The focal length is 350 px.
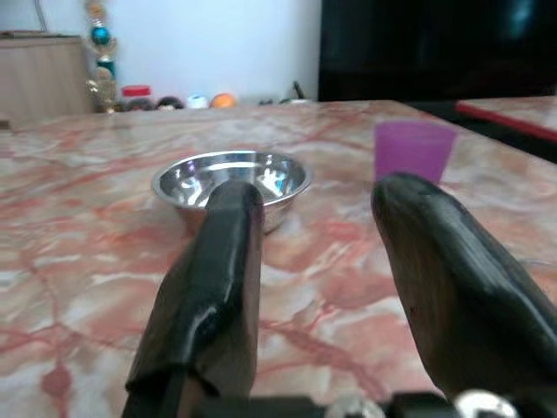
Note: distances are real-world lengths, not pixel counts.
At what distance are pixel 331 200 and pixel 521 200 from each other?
0.682 feet

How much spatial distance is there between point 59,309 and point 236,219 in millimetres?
227

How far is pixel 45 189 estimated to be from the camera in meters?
0.427

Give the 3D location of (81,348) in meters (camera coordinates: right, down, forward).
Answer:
(-0.117, 0.086, 0.207)

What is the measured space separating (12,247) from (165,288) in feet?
1.056

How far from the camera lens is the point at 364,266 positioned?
27.3 centimetres

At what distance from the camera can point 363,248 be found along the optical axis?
0.296 m

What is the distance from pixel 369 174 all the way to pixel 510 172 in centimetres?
18.7

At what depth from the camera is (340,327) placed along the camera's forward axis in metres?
0.217

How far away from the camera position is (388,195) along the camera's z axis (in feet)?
0.291

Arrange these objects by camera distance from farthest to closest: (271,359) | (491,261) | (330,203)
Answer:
1. (330,203)
2. (271,359)
3. (491,261)

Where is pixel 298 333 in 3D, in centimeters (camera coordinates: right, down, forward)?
(1.2, 7.9, 21.5)

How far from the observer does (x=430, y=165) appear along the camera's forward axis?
33.0cm

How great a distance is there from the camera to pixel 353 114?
80.5 centimetres

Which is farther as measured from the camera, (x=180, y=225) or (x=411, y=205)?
(x=180, y=225)

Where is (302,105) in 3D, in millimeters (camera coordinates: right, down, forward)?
(60, -253, 902)

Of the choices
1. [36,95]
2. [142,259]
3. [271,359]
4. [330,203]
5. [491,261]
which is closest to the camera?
[491,261]

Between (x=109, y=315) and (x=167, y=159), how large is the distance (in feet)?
1.072

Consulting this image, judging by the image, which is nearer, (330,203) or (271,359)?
(271,359)

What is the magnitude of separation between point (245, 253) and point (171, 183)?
30.1 centimetres

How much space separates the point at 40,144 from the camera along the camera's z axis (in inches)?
24.23

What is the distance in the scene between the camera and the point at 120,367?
19.3 cm

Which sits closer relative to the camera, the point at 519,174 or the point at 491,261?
the point at 491,261
